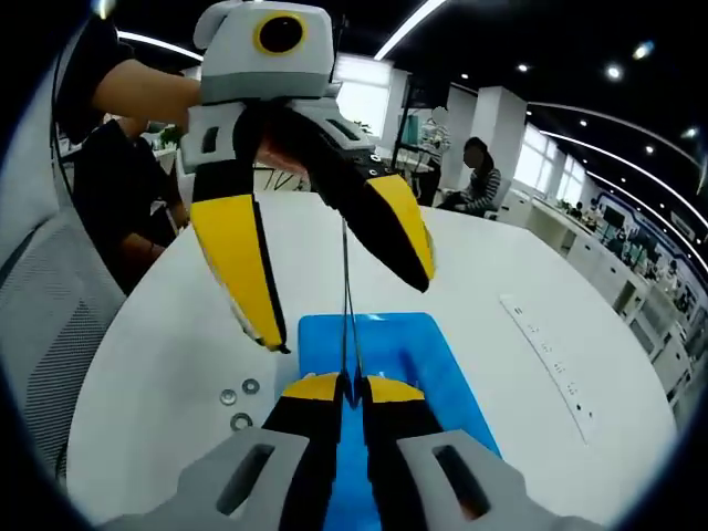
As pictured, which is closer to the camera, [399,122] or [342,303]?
[342,303]

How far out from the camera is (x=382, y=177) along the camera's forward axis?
95 mm

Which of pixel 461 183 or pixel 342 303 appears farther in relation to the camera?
pixel 461 183

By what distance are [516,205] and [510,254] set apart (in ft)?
9.145

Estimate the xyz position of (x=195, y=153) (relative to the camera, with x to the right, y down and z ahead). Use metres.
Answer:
(-0.064, -0.047, 0.069)

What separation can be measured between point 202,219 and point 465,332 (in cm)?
29.9

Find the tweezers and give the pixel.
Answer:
(345, 320)

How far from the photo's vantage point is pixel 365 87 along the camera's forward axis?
10.807 feet

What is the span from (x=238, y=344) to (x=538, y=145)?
20.061ft

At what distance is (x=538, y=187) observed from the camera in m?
3.989

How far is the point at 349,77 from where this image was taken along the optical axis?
10.373 ft

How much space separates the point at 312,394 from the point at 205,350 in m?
0.172

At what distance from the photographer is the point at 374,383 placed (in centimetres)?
9.9

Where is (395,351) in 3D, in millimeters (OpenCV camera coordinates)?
(40, 83, 226)

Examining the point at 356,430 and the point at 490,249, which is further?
the point at 490,249

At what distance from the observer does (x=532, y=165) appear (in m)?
3.723

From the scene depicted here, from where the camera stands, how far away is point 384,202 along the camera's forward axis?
0.279ft

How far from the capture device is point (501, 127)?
114.18 inches
